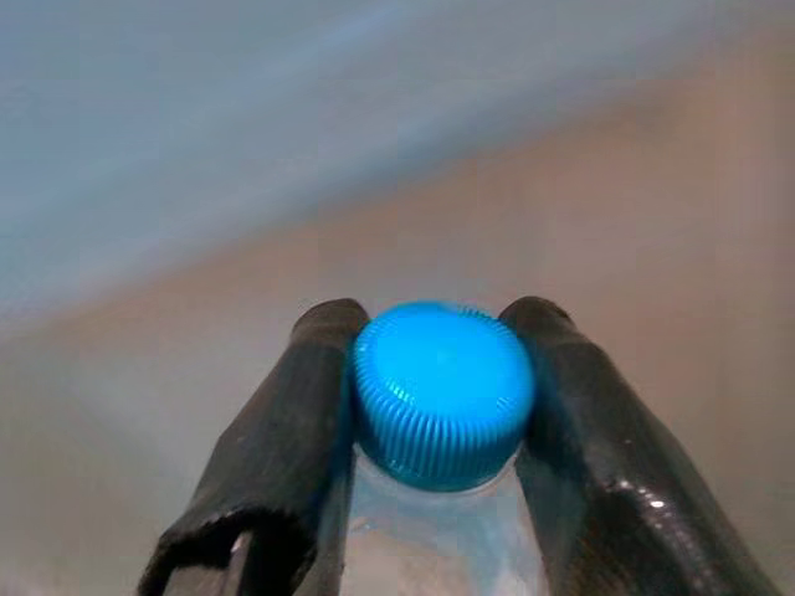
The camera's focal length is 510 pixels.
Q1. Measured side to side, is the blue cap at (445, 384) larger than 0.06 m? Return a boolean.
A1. False

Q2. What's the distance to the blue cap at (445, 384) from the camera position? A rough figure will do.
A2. Roughly 7 cm.

